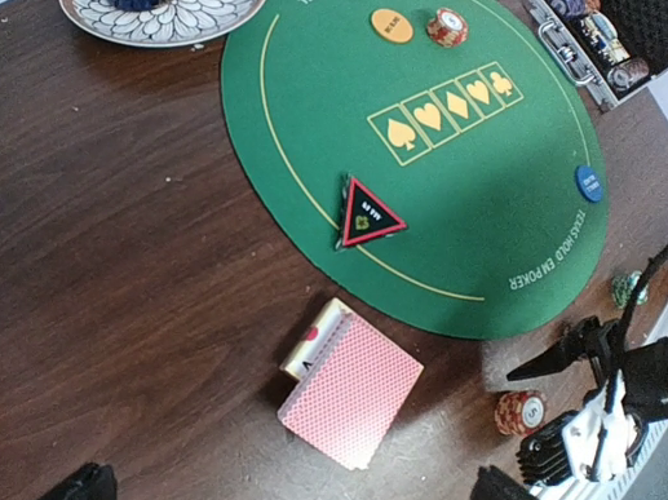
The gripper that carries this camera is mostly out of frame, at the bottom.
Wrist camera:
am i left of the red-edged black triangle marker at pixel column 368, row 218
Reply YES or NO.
YES
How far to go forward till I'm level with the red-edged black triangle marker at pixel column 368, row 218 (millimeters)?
271 millimetres
